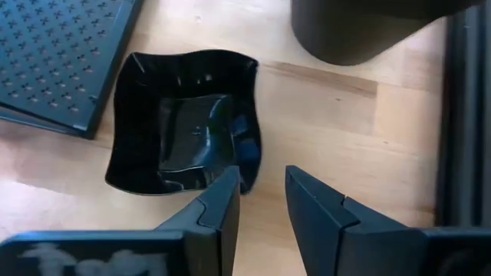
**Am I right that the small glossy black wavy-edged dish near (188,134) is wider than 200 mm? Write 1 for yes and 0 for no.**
0

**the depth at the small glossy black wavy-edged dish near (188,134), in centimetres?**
18.0 cm

